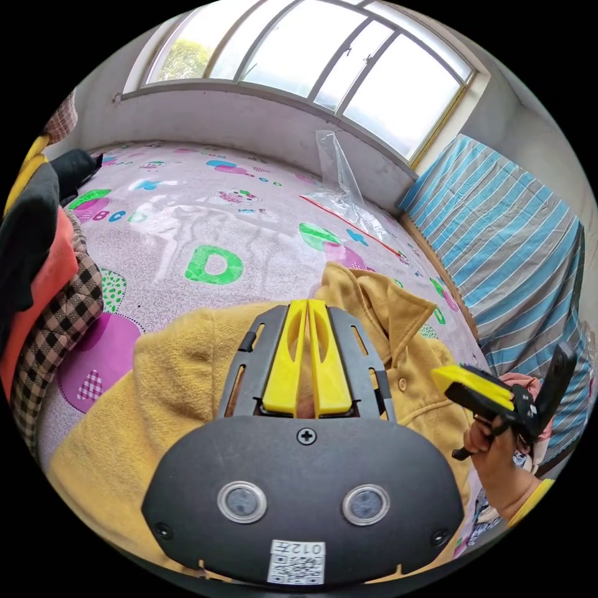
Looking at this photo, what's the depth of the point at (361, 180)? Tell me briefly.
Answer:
Maybe 111.6 cm.
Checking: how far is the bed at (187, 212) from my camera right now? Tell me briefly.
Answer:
Roughly 30.0 cm from the viewpoint.
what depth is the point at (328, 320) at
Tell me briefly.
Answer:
Its depth is about 10.2 cm.
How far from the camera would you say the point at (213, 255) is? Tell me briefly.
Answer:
The camera is 26.3 cm from the point at (213, 255).
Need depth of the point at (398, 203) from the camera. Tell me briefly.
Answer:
The depth is 127.6 cm.
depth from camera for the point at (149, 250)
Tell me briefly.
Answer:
Estimated at 21.1 cm.
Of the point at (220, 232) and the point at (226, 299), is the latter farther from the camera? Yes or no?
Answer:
no
